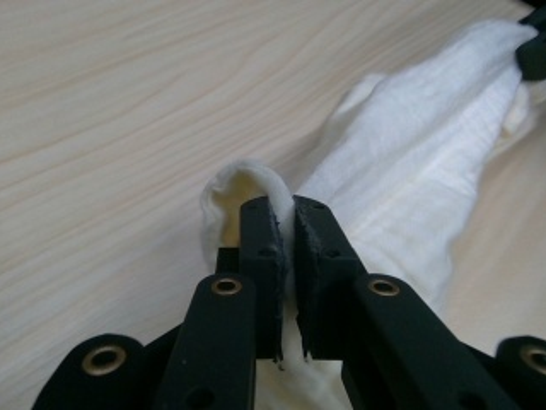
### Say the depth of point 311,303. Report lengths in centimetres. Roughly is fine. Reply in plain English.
Maybe 8 centimeters.

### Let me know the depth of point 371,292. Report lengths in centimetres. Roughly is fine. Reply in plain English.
The camera is 7 centimeters from point 371,292.

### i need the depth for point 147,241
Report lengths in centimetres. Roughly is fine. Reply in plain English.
Around 16 centimeters.

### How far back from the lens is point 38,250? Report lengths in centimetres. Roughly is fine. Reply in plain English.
15 centimeters from the camera.

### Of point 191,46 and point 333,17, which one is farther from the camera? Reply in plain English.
The farther one is point 333,17.

